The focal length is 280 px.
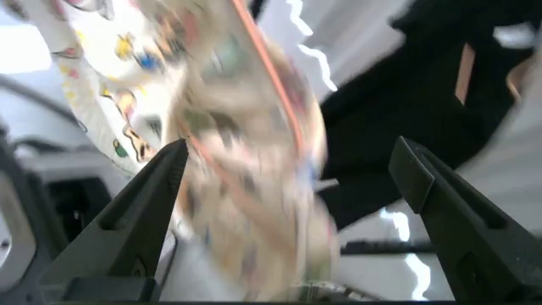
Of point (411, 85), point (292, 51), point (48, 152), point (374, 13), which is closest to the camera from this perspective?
point (411, 85)

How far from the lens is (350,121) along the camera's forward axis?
1.752ft

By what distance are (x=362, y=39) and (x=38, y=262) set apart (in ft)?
4.294

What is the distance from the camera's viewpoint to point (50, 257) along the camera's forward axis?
310 mm

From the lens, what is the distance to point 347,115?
55.6 cm

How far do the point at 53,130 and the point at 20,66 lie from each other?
0.263 m

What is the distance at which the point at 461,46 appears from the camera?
15.06 inches

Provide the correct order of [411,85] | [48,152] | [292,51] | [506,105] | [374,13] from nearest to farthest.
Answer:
[506,105] < [411,85] < [48,152] < [374,13] < [292,51]

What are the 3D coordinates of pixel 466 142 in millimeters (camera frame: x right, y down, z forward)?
(220, -11, 304)

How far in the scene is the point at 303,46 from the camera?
1.497 metres

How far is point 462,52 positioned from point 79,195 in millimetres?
870

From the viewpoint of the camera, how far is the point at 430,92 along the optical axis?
0.388 meters

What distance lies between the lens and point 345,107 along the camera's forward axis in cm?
58.2

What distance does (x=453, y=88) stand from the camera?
1.171ft

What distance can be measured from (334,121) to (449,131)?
278 mm

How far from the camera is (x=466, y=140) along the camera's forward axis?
1.003 ft

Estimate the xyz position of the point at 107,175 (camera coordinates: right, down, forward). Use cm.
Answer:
(-44.4, 6.2, 73.9)

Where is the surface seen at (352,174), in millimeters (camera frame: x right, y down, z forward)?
(138, 37, 460)

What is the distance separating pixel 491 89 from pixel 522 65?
0.036 metres

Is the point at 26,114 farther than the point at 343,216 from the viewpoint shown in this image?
Yes

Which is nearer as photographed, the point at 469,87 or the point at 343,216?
the point at 469,87

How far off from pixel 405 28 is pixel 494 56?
27.6 centimetres
